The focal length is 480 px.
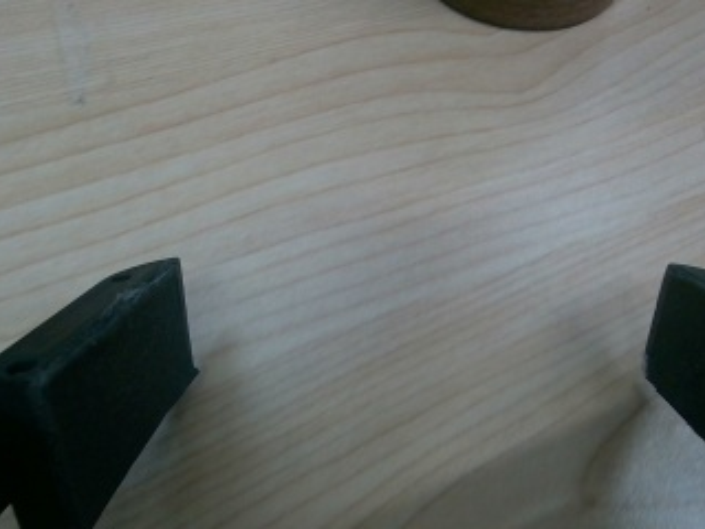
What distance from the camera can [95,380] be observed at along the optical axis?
6.2 centimetres

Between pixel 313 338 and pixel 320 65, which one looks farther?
pixel 320 65

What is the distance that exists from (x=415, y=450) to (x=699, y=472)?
5.4cm

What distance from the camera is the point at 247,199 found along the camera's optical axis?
11.7cm

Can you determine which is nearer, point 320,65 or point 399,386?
point 399,386

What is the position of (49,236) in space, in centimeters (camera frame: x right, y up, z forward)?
(-7.0, 0.6, 11.3)

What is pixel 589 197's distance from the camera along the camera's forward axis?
0.116 m

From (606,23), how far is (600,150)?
0.174 feet

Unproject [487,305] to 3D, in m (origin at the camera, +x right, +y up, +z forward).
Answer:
(0.030, -0.009, 0.103)

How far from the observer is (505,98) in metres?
0.131

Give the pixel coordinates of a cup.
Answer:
(527, 7)

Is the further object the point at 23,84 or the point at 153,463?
the point at 23,84

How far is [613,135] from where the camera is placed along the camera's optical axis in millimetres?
124

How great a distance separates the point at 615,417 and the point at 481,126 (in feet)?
0.254

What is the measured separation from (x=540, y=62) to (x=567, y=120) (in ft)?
0.074

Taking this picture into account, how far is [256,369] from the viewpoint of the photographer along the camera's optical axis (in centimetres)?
9.8

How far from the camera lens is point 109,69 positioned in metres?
0.138

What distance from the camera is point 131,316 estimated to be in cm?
6.9
